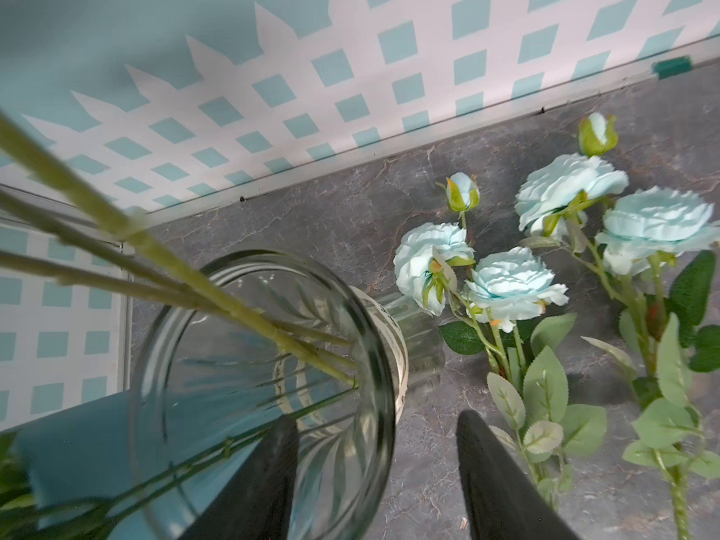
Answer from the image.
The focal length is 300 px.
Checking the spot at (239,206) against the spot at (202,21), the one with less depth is the spot at (202,21).
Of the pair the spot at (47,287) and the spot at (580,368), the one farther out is the spot at (47,287).
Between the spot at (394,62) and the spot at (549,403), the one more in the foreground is the spot at (549,403).
